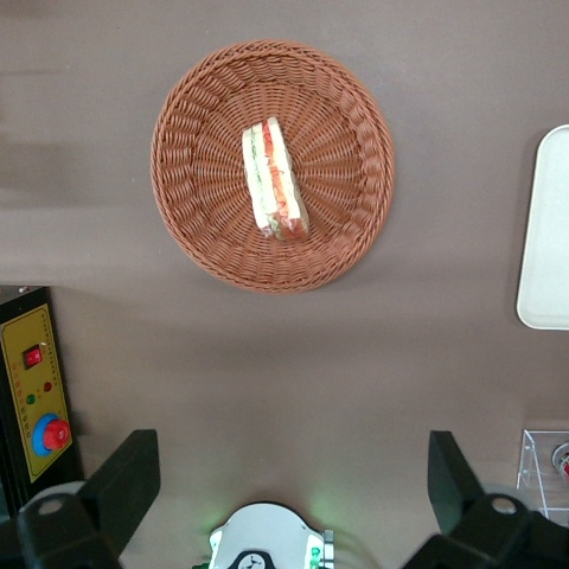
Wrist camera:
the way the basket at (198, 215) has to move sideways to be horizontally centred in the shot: right.
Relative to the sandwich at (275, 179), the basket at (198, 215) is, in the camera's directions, 4.4 inches left, 0.9 inches down and 3.8 inches forward.
